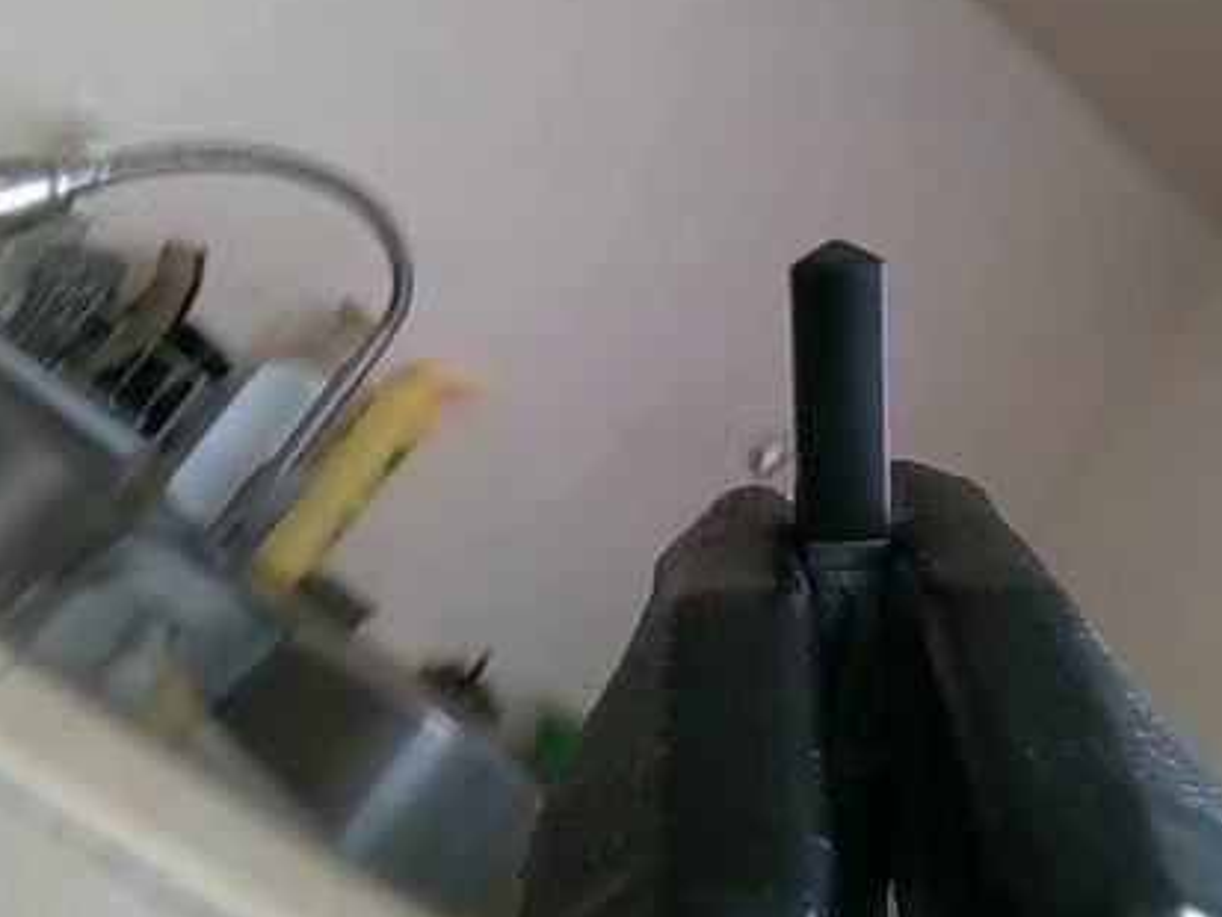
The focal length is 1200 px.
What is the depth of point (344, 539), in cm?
93.3
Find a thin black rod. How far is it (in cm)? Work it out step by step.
Pixel: (841, 409)
Edge pixels: (836, 241), (841, 542)
Span in pixels = √((841 - 836)² + (542 - 241)²) = 301 px
Actual span ≈ 2.1 cm
Distance from the camera = focal length · actual span / span in pixels = 1200 · 2.1 / 301 = 8.4 cm
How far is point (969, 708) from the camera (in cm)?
6.5
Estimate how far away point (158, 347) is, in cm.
84.0
